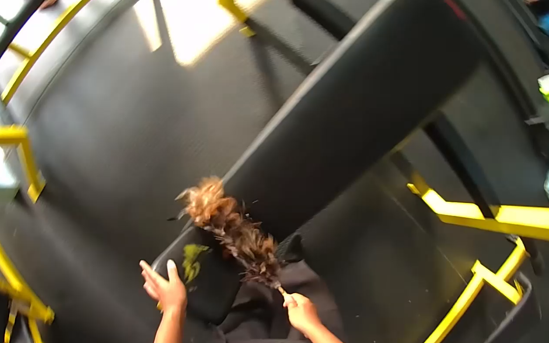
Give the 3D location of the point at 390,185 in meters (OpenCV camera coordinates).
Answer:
(0.613, 0.066, 1.331)

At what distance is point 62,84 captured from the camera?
103.9 centimetres

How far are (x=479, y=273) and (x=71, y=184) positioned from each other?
2.534 m

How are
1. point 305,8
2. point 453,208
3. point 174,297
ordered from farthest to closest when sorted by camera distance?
1. point 453,208
2. point 305,8
3. point 174,297

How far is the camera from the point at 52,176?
108.7 centimetres

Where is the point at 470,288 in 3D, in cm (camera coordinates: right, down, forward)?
(129.1, 72.9, 128.2)

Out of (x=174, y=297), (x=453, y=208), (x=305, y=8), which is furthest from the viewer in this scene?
(x=453, y=208)

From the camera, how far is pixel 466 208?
35.71 inches

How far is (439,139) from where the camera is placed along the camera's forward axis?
0.591 m

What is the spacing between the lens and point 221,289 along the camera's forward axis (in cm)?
66.1

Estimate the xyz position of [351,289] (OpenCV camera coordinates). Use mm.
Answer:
(407, 609, 1274)

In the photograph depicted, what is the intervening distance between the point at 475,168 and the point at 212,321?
0.812m

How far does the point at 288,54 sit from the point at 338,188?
619 mm

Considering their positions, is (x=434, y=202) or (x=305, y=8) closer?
(x=305, y=8)

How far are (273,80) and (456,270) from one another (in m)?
1.557

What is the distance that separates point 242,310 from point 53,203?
1175 millimetres

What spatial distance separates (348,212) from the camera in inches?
49.67

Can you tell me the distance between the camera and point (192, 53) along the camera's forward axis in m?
1.333

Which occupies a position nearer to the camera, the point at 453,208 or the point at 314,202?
the point at 314,202

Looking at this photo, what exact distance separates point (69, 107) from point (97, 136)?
0.247 m

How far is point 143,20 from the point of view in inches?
46.25

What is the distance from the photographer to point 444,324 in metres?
1.259
